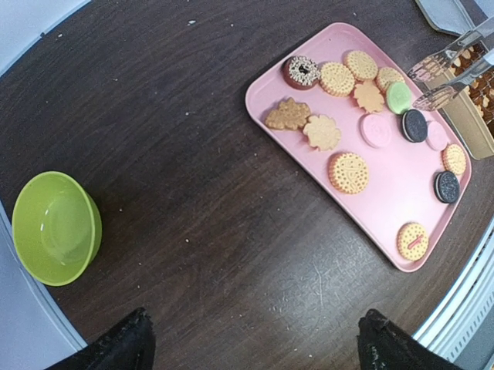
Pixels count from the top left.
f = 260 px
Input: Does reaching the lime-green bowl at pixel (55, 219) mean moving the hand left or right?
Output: Left, I think.
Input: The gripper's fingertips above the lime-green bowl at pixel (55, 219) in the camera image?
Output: No.
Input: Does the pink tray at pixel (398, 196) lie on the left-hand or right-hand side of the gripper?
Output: Right!
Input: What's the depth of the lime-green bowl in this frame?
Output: 23.7 centimetres or so.
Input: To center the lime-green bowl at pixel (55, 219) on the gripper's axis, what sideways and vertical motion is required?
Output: Move the gripper 22.7 centimetres to the left and 3.8 centimetres down.
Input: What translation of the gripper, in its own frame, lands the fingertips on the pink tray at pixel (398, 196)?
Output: Measured from the fingertips in the gripper's own frame, the pink tray at pixel (398, 196) lies 17.9 centimetres to the right, 3.8 centimetres down and 20.4 centimetres forward.
